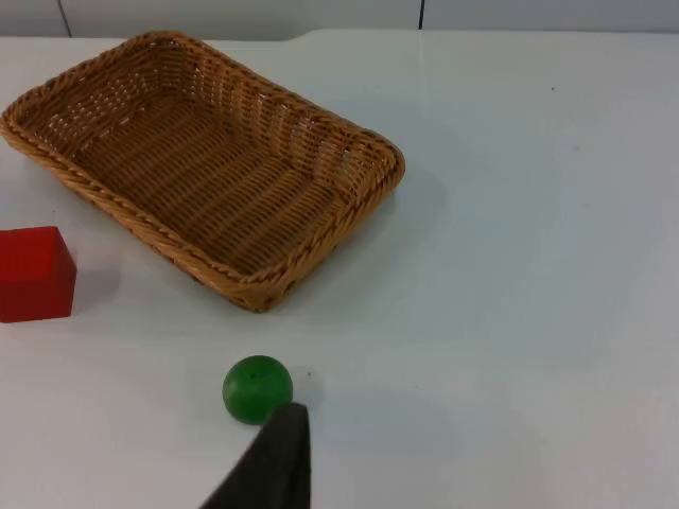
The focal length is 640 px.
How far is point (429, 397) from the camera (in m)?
0.429
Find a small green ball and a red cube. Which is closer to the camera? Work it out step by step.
Small green ball: at (257, 389), depth ≈ 38.9 cm
Red cube: at (34, 274), depth ≈ 43.1 cm
Compare the depths: 38.9 < 43.1
Answer: small green ball
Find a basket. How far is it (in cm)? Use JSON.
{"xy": [318, 257], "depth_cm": 42.9}
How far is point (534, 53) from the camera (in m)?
0.676
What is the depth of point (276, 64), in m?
0.664
